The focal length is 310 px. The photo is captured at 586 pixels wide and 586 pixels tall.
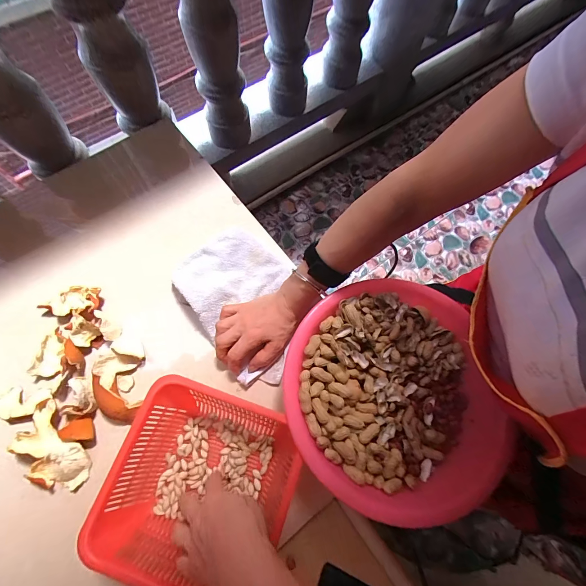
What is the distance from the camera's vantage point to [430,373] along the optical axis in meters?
0.410

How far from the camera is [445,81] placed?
1.215 m

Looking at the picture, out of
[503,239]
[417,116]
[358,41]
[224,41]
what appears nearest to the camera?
[503,239]

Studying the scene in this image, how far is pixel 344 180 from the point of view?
1.056m

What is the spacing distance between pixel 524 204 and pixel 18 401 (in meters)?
0.623

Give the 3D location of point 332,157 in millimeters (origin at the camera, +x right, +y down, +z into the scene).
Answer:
(139, -472, 1064)

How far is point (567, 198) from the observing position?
0.199 metres

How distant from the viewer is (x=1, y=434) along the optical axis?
0.410 m

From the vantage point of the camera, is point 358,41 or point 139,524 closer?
point 139,524

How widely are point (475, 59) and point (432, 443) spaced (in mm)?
1541

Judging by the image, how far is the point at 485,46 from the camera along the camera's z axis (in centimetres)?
124.6

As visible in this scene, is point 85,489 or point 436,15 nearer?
point 85,489

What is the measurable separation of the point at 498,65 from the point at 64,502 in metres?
1.905

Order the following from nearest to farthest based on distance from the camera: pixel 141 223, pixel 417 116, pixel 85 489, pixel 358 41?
pixel 85 489
pixel 141 223
pixel 358 41
pixel 417 116

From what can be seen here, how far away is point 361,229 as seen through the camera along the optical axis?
32.8cm

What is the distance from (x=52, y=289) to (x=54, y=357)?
13.2 cm

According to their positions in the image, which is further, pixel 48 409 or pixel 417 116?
pixel 417 116

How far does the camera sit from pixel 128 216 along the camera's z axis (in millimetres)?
518

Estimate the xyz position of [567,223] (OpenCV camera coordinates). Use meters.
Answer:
(0.178, -0.045, 0.198)

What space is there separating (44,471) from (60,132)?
545mm

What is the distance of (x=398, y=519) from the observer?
308mm

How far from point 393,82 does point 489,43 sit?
593mm

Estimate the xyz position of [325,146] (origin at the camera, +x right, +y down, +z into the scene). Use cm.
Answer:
(11.7, -53.2, 111.0)
